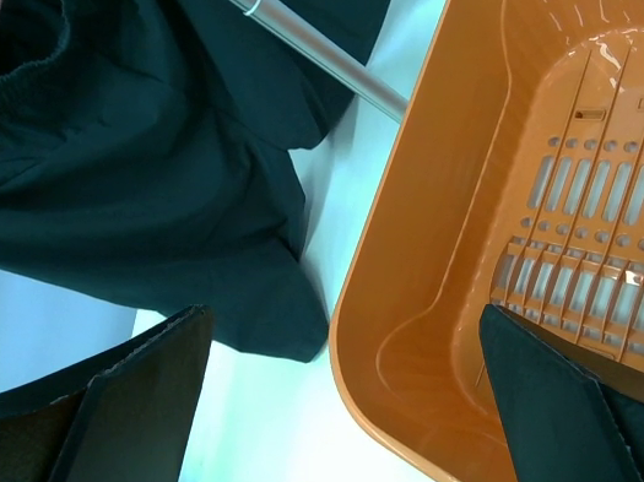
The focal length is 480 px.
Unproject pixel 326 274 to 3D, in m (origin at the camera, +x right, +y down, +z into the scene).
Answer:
(0.007, 0.041, 0.592)

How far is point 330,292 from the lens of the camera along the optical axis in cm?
58.0

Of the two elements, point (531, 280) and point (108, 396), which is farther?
point (531, 280)

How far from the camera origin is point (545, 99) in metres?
0.433

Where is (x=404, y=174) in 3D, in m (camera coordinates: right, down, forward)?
(0.061, -0.049, 0.354)

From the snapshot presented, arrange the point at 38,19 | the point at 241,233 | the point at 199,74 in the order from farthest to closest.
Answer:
1. the point at 241,233
2. the point at 199,74
3. the point at 38,19

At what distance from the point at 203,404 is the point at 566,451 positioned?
67.3cm

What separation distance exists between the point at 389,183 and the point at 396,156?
0.020 meters

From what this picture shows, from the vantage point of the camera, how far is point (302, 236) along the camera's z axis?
634 millimetres

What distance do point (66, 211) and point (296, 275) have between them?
0.787 ft

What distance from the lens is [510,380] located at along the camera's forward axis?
0.119 metres

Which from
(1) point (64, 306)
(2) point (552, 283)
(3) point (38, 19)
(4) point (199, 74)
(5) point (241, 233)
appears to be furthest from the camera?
(1) point (64, 306)

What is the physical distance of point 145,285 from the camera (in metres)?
0.472

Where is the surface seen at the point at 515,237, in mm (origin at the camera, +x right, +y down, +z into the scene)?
(173, -3, 419)

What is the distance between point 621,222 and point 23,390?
40.0 cm

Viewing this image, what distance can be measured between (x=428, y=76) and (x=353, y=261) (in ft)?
0.483

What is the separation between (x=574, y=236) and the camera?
385 mm

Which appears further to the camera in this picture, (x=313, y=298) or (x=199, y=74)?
(x=313, y=298)

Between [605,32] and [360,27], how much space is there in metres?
0.298

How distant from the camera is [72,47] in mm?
402

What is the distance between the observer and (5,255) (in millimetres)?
407

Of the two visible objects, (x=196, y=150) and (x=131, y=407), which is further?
(x=196, y=150)

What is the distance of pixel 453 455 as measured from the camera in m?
0.279
